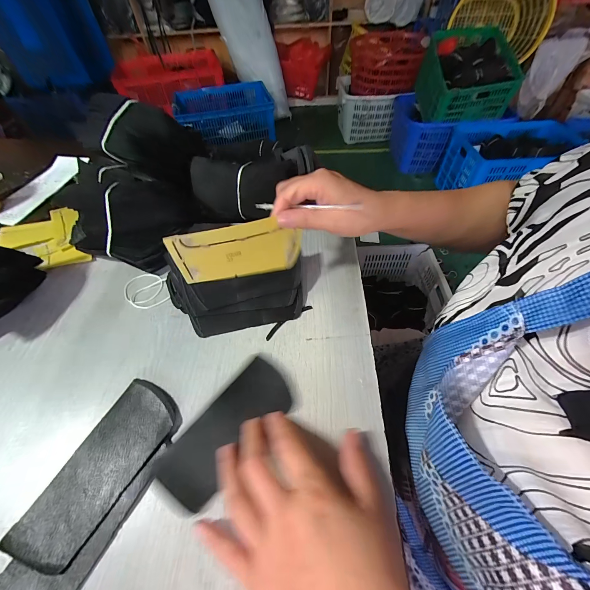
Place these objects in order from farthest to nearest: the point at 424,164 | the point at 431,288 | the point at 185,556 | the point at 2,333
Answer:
the point at 424,164
the point at 431,288
the point at 2,333
the point at 185,556

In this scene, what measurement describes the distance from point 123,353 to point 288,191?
0.267 metres

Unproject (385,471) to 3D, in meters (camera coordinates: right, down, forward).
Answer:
(0.079, 0.156, 0.230)

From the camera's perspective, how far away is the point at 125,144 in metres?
0.367

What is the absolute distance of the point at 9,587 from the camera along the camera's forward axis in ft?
0.626

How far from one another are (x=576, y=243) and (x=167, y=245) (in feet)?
1.109

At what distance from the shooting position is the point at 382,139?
198.4cm

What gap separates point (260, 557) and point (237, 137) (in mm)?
2187

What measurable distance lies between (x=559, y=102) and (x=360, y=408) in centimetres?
261.2

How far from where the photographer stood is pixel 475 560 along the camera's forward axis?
0.572 ft

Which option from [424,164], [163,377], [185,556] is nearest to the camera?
[185,556]

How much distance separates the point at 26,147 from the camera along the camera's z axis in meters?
0.706

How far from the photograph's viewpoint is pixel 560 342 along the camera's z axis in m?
0.179

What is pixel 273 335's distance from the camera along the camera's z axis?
314 mm

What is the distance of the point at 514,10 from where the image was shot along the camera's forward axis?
1.437m

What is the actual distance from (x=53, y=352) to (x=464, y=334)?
44.5cm

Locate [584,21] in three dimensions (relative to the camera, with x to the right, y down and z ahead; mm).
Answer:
(1557, -1468, 1402)

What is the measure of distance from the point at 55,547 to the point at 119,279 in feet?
0.934

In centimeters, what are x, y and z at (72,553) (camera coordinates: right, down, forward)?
(-17.2, 20.0, 20.2)

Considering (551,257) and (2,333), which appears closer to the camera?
(551,257)

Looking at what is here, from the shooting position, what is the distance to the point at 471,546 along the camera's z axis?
17.6 centimetres

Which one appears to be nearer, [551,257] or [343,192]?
[551,257]

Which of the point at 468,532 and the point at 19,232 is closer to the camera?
the point at 468,532
